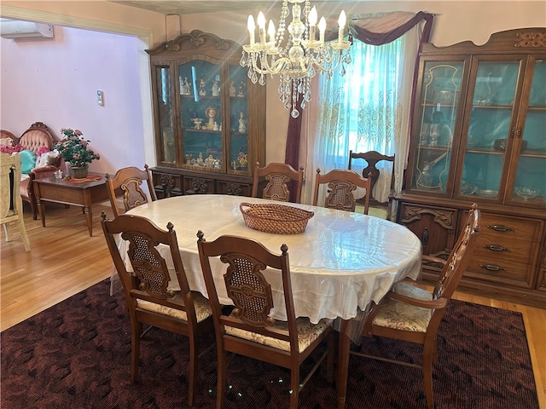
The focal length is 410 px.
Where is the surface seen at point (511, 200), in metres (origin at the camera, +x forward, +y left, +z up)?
(3.10, -1.81, 0.03)

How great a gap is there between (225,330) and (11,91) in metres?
5.74

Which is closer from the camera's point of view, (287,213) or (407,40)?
(287,213)

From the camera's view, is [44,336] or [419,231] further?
[419,231]

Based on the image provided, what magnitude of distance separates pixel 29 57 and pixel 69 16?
280cm

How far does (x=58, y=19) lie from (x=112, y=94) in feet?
5.96

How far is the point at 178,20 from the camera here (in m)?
4.32

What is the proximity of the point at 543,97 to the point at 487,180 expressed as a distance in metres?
0.69

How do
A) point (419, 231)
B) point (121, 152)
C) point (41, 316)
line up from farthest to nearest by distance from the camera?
point (121, 152), point (419, 231), point (41, 316)

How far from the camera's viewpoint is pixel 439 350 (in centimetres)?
254

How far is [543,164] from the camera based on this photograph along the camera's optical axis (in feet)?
10.0

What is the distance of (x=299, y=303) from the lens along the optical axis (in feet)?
6.24

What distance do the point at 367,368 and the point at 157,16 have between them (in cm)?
389

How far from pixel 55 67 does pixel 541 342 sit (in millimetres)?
6030

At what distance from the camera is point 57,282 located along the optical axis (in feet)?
11.0

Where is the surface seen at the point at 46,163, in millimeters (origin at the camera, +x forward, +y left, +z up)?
(5164, 2864, 523)

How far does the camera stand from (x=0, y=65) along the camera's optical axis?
19.1 ft

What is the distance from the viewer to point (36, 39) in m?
5.42

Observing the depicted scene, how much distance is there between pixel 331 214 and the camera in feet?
8.94

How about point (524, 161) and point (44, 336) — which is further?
point (524, 161)

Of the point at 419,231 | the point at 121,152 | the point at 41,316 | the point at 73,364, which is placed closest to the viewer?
the point at 73,364

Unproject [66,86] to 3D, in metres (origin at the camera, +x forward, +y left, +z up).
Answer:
(5.41, 2.74, 1.56)

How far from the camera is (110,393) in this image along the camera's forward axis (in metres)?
2.14
